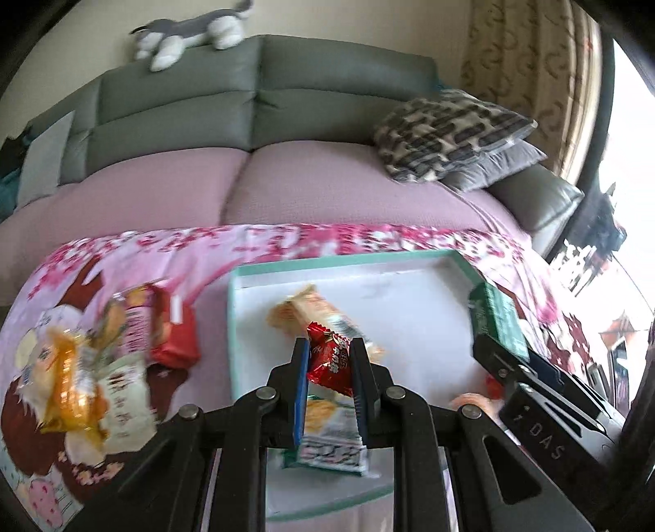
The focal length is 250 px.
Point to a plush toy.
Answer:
(192, 32)

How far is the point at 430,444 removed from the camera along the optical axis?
5.3 cm

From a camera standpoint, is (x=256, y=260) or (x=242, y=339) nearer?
(x=242, y=339)

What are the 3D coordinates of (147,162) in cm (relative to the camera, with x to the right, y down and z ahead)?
(-58.0, -38.9, 59.7)

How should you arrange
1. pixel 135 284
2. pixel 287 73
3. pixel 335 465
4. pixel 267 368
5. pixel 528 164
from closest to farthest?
pixel 335 465
pixel 267 368
pixel 135 284
pixel 528 164
pixel 287 73

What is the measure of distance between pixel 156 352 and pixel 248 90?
975 mm

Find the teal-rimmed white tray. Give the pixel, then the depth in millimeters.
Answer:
(348, 262), 285 millimeters

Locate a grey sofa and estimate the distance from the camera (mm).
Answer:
(262, 102), 733 mm

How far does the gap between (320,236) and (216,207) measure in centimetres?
26.2

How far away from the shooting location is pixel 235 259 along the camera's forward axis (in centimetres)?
30.0

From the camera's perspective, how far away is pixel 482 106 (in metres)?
0.416

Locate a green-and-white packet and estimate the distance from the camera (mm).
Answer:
(331, 438), 145 mm

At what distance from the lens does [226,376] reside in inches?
7.71

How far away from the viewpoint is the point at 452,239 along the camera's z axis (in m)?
0.394

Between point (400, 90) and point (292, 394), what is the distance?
3.722 ft

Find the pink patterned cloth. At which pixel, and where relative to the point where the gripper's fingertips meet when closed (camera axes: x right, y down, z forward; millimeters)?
(163,254), offset (-222, -72, 159)

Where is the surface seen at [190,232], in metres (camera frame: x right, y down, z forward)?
(-0.205, -0.074, 0.334)

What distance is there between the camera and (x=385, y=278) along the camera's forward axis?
302mm

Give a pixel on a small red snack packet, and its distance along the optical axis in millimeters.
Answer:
(330, 358), 111 millimeters

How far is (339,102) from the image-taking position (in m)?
0.758

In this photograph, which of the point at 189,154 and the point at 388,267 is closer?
the point at 388,267

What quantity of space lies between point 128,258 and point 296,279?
250mm

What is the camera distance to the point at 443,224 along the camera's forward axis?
0.443m
